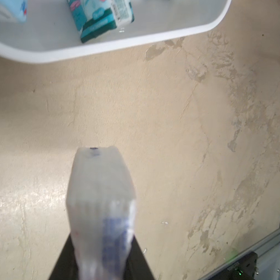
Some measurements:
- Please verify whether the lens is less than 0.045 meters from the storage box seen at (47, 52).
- No.
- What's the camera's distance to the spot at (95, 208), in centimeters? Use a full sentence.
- The depth of the spot at (95, 208) is 7.0 centimeters.
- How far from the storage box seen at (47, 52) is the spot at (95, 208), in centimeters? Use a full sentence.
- The vector from the spot at (95, 208) to the storage box seen at (47, 52) has a length of 8.4 centimeters.
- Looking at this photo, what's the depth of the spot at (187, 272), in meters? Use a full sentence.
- Seen from the camera, the spot at (187, 272) lies at a depth of 0.374 meters.
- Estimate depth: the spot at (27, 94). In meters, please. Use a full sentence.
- The spot at (27, 94) appears at a camera distance of 0.147 meters.
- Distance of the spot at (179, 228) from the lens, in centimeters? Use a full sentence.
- Seen from the camera, the spot at (179, 228) lies at a depth of 33.1 centimeters.
